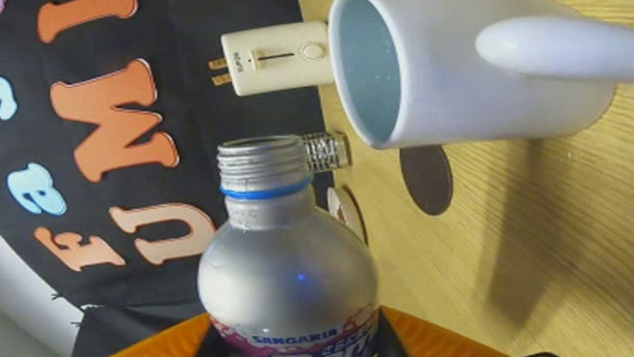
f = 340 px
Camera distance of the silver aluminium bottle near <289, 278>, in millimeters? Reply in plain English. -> 95 millimetres or so.
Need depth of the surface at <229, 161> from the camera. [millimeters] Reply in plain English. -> The depth is 97 millimetres.
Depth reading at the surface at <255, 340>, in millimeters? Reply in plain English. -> Depth: 96 millimetres.
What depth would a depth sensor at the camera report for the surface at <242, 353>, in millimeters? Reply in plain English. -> I'd say 103 millimetres.
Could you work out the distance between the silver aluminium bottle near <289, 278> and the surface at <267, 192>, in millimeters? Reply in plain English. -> That's roughly 30 millimetres.
